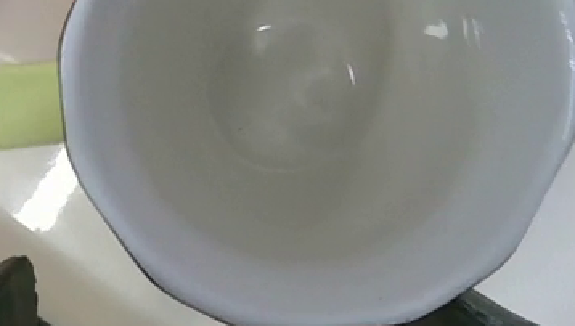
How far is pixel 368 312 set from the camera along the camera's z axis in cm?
9.6

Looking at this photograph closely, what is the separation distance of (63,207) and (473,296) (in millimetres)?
146

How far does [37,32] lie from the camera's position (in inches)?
8.48

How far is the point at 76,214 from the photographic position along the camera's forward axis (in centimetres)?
22.1

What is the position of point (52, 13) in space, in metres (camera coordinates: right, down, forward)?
(-0.075, -0.047, 0.215)

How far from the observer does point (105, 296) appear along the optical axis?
22.3cm

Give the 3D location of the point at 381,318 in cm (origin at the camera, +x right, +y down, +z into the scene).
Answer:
(1.3, 2.1, 9.6)

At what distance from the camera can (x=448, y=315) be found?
0.384ft

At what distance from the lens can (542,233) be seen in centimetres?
23.2

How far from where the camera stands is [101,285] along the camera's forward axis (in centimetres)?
22.3

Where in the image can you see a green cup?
(323, 61)

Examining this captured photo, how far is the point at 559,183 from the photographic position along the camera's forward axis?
23.1cm
